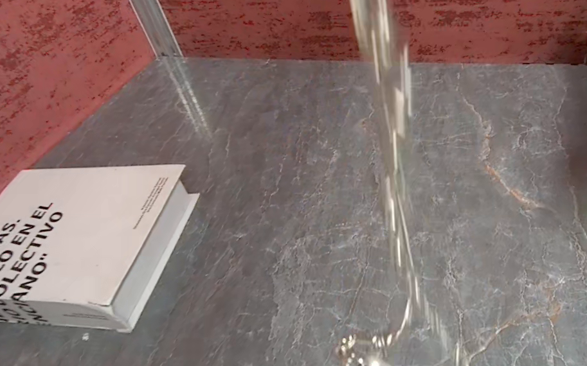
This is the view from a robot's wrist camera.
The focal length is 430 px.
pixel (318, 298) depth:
38.2 centimeters
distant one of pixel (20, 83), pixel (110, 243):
pixel (20, 83)
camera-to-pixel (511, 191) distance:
39.8 centimeters
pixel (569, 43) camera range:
55.0 centimeters
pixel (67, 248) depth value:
44.6 centimeters
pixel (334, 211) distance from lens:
44.4 centimeters
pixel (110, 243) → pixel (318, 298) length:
20.3 centimeters
